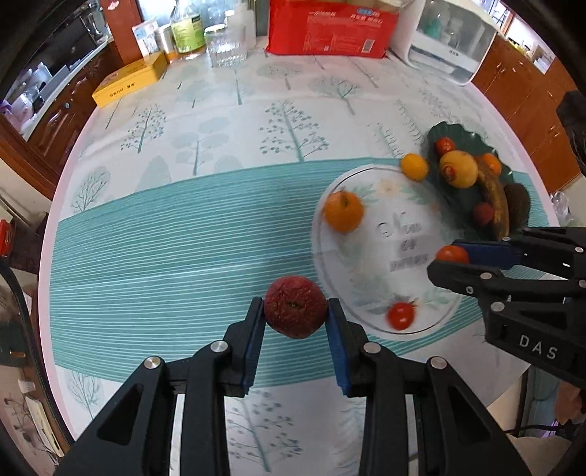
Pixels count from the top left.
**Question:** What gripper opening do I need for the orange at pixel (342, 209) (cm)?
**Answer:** About 3.7 centimeters across.

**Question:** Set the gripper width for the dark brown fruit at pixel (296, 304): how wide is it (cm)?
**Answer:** It's about 3.2 centimeters across.

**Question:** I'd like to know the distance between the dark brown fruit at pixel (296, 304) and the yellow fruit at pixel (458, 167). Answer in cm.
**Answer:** About 26.6 centimeters, straight-line.

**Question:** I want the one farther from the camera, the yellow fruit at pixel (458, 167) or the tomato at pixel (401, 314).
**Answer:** The yellow fruit is further away.

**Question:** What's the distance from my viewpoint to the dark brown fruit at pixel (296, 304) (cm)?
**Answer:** Estimated at 10.6 centimeters.

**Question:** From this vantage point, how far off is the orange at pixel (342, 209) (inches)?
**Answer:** 7.8 inches or so.

